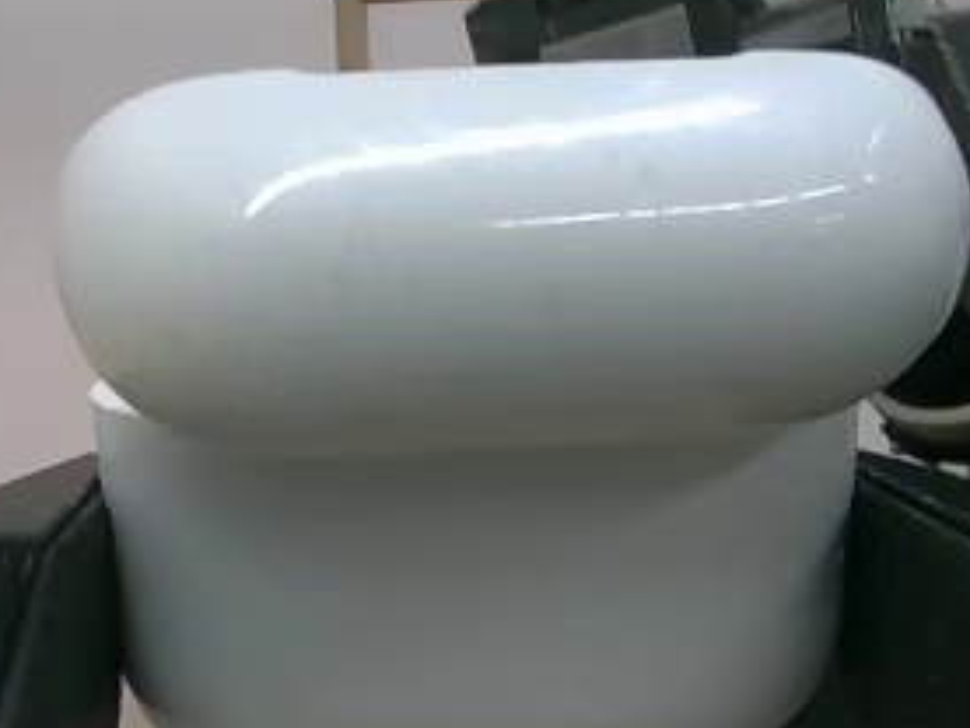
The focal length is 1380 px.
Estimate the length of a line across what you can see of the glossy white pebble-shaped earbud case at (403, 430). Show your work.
True size ≈ 4.7 cm
Opposite edges: (99, 443), (851, 412)
Size in the image = √((851 - 99)² + (443 - 412)²) = 753 px
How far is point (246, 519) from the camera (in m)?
0.087
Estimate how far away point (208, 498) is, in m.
0.087
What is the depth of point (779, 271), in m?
0.074
